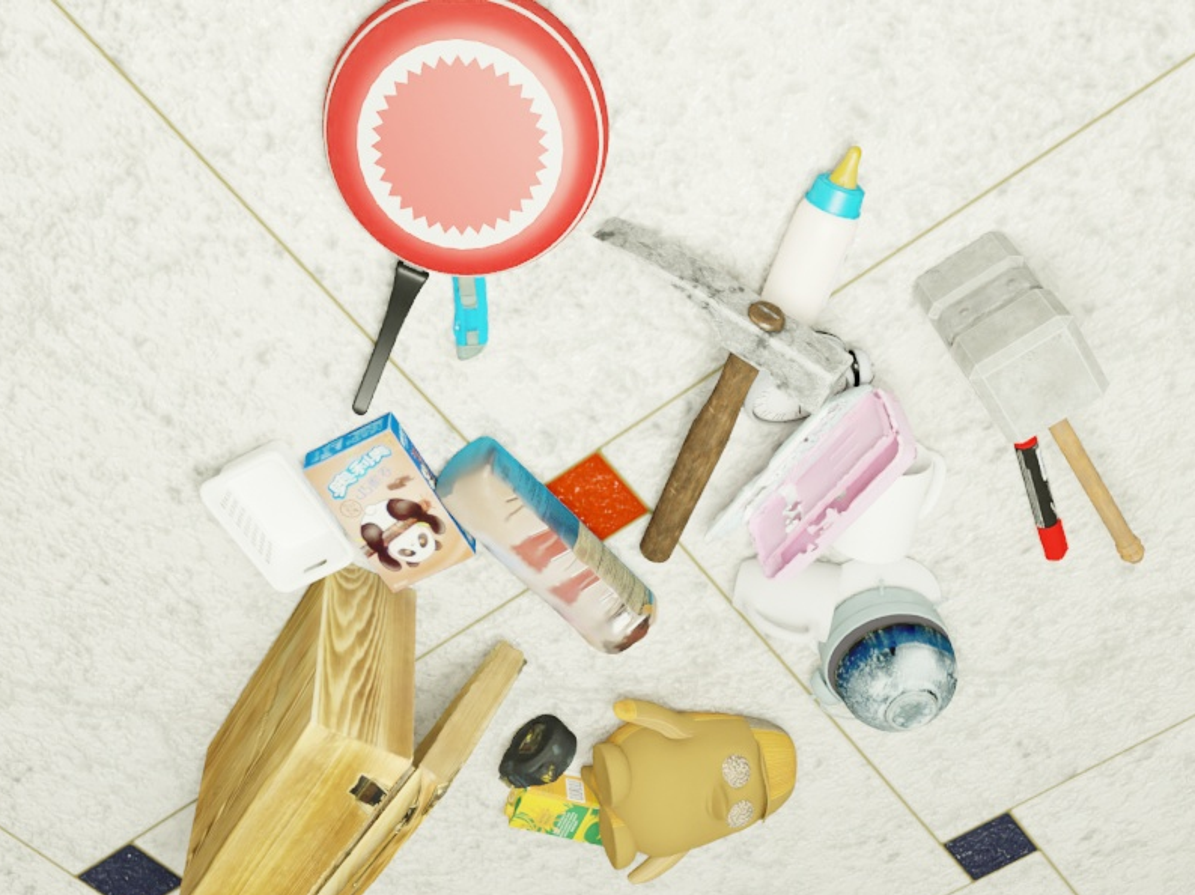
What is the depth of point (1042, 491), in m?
1.240
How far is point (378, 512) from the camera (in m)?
1.183
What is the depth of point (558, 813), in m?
1.407
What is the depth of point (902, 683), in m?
1.244
